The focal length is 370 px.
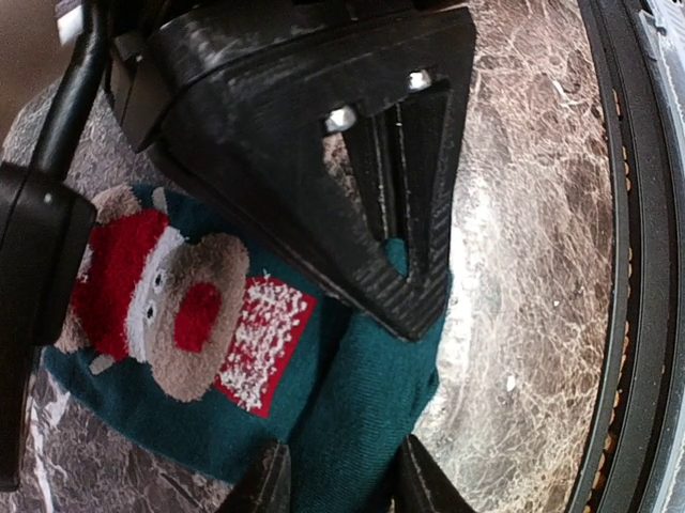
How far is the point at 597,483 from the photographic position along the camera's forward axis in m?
0.106

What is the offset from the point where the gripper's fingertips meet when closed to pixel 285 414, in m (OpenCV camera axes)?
(-0.017, -0.005, 0.013)

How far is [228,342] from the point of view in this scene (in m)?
0.109

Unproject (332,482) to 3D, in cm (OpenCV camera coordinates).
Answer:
(0.0, 5.5, 7.8)

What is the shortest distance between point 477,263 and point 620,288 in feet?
0.223

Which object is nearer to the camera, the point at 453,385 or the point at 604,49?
the point at 453,385

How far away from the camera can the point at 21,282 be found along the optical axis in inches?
1.28

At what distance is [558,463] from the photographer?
0.344ft

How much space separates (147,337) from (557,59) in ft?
0.706

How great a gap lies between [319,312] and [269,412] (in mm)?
35

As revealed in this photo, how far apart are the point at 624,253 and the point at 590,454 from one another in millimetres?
83

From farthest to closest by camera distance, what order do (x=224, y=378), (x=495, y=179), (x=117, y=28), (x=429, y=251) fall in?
(x=495, y=179)
(x=224, y=378)
(x=429, y=251)
(x=117, y=28)

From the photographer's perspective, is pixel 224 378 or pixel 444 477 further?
pixel 224 378

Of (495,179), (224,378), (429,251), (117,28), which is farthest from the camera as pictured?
(495,179)

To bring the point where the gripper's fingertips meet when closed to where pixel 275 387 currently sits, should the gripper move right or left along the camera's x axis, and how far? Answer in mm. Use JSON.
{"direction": "left", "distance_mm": 20}

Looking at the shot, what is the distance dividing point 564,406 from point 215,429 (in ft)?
0.401

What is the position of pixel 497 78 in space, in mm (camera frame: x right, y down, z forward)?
(72, -79, 137)

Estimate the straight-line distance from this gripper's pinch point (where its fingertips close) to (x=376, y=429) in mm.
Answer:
17

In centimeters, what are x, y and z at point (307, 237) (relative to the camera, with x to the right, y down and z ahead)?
(-0.4, -0.3, 6.3)

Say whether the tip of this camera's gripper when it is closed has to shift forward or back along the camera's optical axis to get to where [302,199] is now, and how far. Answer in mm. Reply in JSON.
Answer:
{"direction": "back", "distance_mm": 34}

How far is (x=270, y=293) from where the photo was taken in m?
0.113

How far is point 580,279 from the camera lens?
11.9 centimetres

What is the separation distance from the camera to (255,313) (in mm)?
111

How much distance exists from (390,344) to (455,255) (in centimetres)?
4.6

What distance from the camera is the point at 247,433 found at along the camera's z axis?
103 mm

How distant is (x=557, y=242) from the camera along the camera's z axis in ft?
0.400

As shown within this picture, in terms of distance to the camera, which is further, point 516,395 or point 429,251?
point 516,395
